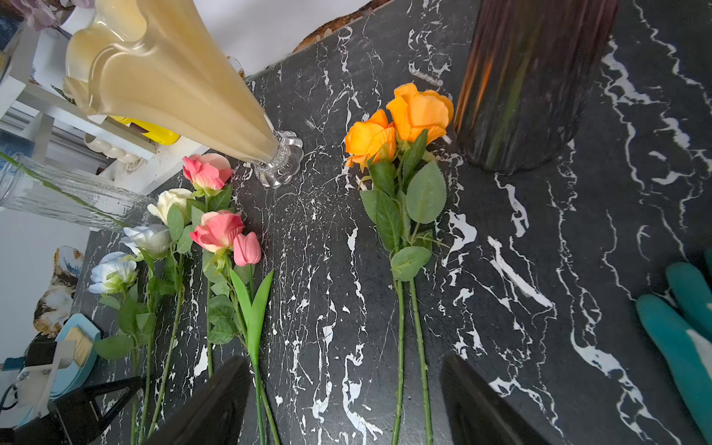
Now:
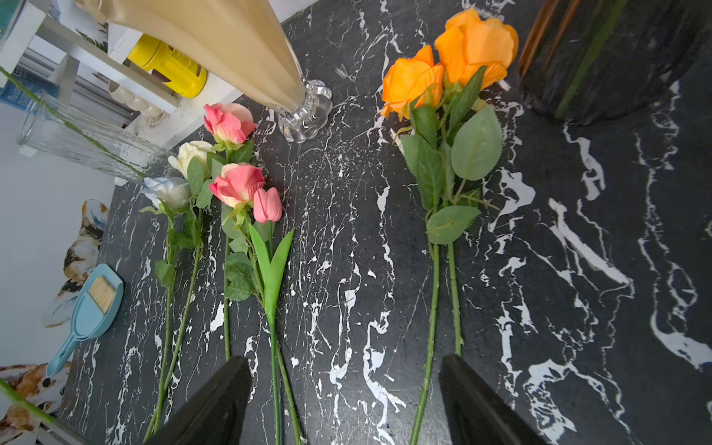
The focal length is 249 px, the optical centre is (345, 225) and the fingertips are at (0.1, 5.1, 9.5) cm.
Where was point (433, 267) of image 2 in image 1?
[398, 300]
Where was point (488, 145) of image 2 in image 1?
[435, 193]
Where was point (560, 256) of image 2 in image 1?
[500, 285]
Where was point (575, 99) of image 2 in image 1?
[499, 154]
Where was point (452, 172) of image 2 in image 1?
[408, 217]
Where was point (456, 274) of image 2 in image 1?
[418, 307]
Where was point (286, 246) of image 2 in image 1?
[266, 286]
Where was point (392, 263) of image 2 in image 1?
[363, 298]
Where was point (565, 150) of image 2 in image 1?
[497, 195]
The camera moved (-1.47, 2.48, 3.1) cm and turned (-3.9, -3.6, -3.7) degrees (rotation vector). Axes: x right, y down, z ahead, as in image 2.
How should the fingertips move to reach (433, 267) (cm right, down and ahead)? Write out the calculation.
Match in image 1: (398, 300)
Lens distortion: small
Corrected for the turn = (398, 300) rotated by (3.9, 3.6, 3.7) degrees = (409, 287)
Parallax in x = 409 - 433 = -24 px
Pixels from centre = 409 - 345 = 64 px
Depth = (focal length * move right - pixels from centre * move ahead) / parallax = (249 * (-1.47) - 64 * 3.1) / (-24) = (-366.03 - 198.4) / (-24) = -564.43 / (-24) = 23.5 cm
Right of the camera ≈ 8.3 cm
Down from the camera ≈ 3.7 cm
From the fingertips = (right, down, depth) - fingertips = (8.3, 3.7, 23.5) - (0.1, 5.1, 9.5) = (8.2, -1.4, 14.0) cm
Between the fingers? no
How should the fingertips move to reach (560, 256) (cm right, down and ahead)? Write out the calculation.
Match in image 1: (500, 285)
Lens distortion: small
Corrected for the turn = (500, 285) rotated by (3.9, 3.6, 3.7) degrees = (516, 280)
Parallax in x = 516 - 560 = -44 px
Pixels from centre = 516 - 345 = 171 px
Depth = (focal length * move right - pixels from centre * move ahead) / parallax = (249 * (-1.47) - 171 * 3.1) / (-44) = (-366.03 - 530.1) / (-44) = -896.13 / (-44) = 20.4 cm
Right of the camera ≈ 17.7 cm
Down from the camera ≈ 2.3 cm
From the fingertips = (right, down, depth) - fingertips = (17.7, 2.3, 20.4) - (0.1, 5.1, 9.5) = (17.6, -2.8, 10.9) cm
Between the fingers? no
